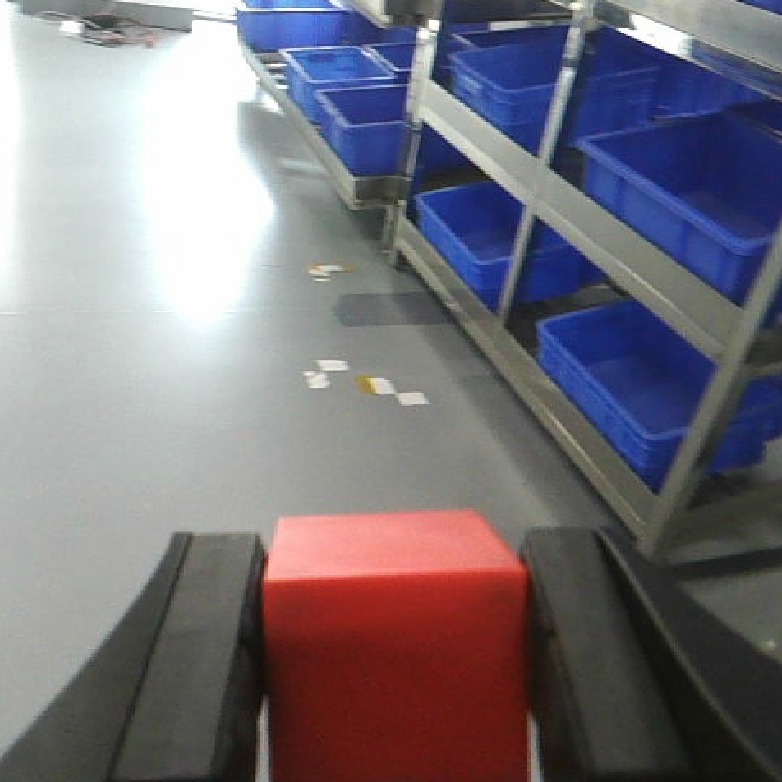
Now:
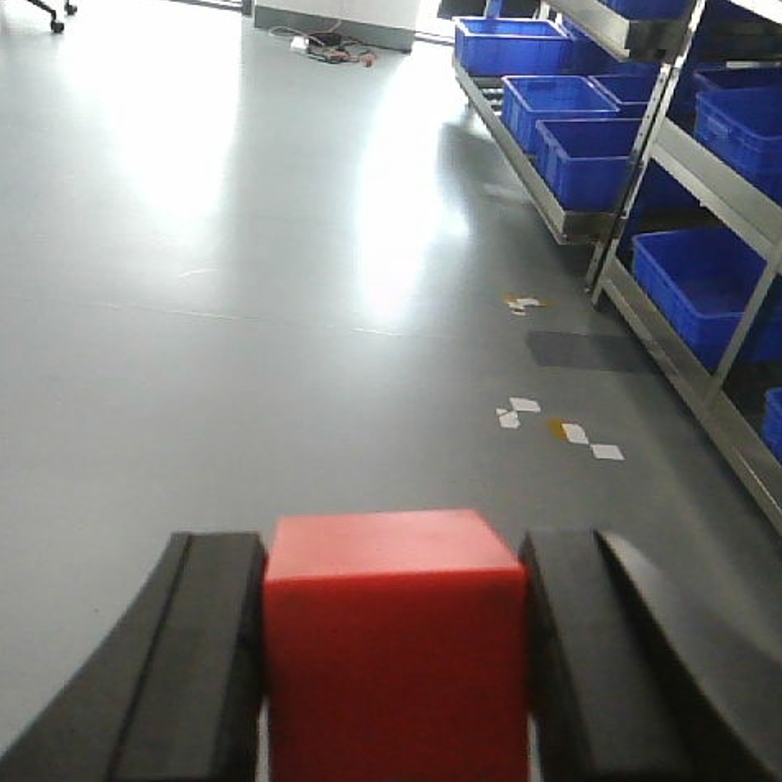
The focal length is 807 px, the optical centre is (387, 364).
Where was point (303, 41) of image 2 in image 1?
[76, 25]
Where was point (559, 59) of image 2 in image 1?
[336, 31]
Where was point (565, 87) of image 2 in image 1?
[345, 58]
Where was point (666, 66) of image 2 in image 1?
[422, 30]
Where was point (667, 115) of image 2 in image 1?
[431, 77]
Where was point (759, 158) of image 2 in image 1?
[509, 110]
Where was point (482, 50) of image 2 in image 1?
[262, 25]
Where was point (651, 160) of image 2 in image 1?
[422, 121]
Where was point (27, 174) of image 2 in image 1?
out of view
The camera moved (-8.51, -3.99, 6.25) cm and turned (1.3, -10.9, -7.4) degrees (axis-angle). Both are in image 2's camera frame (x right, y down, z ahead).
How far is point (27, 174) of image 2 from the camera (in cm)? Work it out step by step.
In image 1: out of view, so can't triangulate
Depth by eye: about 246.9 cm
